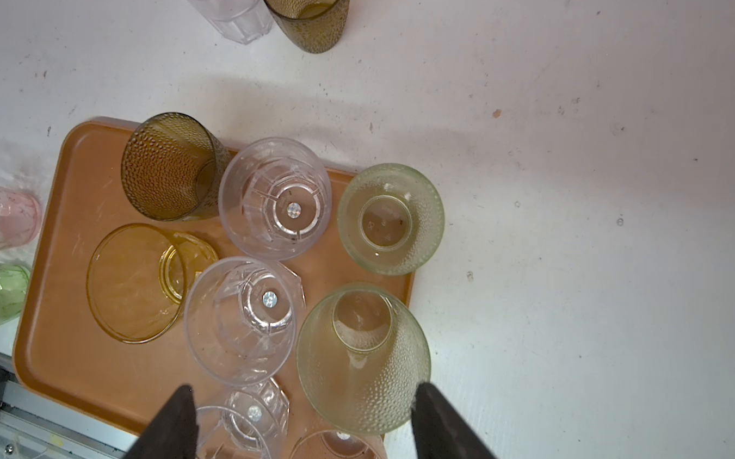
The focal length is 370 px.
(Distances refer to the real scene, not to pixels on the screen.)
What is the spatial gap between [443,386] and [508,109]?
0.233 m

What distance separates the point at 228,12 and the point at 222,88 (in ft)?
0.260

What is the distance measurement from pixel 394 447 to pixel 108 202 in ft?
1.160

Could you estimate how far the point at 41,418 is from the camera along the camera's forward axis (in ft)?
1.125

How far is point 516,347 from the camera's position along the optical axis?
13.46 inches

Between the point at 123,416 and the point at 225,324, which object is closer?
the point at 225,324

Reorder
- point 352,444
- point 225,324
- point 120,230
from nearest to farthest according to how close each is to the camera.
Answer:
point 120,230 → point 225,324 → point 352,444

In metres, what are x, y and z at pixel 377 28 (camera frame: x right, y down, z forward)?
(0.008, -0.183, 0.347)

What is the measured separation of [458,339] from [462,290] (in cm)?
3.8

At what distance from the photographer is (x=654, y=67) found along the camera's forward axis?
34.5cm

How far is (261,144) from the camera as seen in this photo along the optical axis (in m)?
0.253

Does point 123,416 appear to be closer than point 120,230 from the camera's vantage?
No

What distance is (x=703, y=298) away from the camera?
0.342 m

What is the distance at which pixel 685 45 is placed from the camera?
0.345 m

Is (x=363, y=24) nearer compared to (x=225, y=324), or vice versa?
(x=225, y=324)

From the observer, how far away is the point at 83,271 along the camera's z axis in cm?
34.0

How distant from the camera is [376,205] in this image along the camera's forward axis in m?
0.339

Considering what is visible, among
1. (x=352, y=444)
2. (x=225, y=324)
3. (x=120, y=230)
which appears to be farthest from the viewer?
(x=352, y=444)

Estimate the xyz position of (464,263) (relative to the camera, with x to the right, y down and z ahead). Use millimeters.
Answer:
(80, 26, 343)

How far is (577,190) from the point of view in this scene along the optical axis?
0.344 m

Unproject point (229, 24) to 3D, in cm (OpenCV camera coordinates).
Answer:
(-12.8, -17.9, 30.8)

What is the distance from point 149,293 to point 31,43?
0.326 metres

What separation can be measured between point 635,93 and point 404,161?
19.4 centimetres
